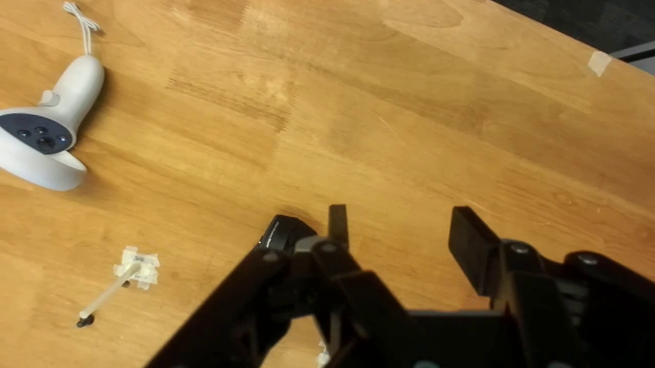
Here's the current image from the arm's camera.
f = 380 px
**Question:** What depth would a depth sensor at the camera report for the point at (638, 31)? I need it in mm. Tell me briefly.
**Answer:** Looks like 1274 millimeters.

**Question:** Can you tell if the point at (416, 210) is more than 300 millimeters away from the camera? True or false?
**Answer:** True.

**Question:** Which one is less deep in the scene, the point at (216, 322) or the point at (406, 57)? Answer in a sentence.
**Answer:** That's the point at (216, 322).

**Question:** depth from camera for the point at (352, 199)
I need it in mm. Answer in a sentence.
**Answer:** It's 441 millimeters away.

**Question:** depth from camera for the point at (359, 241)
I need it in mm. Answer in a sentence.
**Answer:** I'd estimate 447 millimeters.

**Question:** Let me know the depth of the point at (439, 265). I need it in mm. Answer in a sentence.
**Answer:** It's roughly 458 millimeters from the lens.

